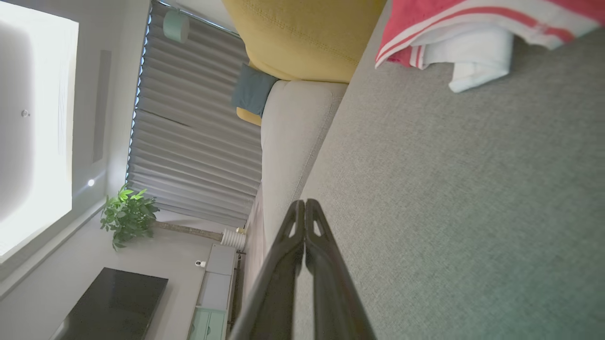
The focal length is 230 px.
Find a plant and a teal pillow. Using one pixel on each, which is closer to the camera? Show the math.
Plant: at (126, 214), depth ~ 305.3 cm
Teal pillow: at (255, 83), depth ~ 257.4 cm
Depths: 257.4 < 305.3
Closer: teal pillow
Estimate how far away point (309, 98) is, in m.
0.720
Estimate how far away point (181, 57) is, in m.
3.199
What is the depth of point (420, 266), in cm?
14.9
